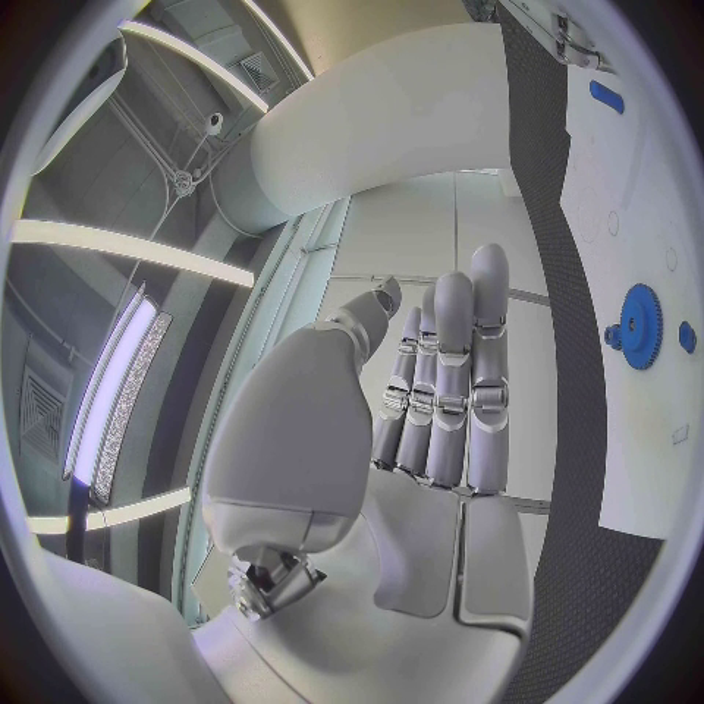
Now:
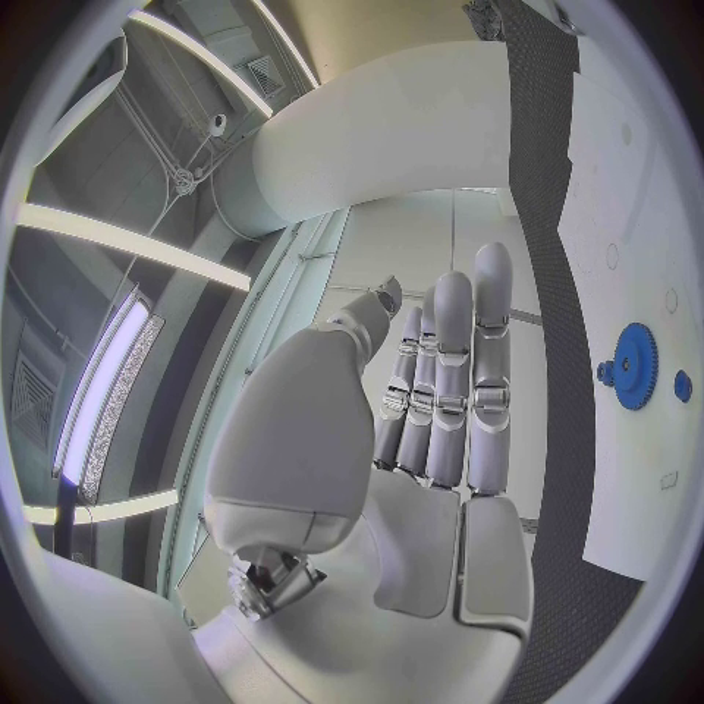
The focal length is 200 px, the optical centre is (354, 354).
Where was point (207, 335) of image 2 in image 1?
[213, 333]
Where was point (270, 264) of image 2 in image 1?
[273, 259]
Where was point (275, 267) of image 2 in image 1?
[278, 262]
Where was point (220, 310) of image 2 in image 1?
[226, 307]
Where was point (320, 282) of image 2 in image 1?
[324, 273]
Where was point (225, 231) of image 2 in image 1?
[226, 229]
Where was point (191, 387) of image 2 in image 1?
[200, 386]
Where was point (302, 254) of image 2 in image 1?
[305, 247]
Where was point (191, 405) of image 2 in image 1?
[200, 404]
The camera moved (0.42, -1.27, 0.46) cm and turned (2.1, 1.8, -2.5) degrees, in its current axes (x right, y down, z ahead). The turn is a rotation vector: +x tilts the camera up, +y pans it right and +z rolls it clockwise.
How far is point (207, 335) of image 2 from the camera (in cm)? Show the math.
In image 1: (213, 333)
Lens distortion: too large to triangulate
Depth ≈ 169.8 cm
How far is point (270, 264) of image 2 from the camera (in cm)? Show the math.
In image 1: (273, 259)
Lens distortion: too large to triangulate
Depth ≈ 178.8 cm
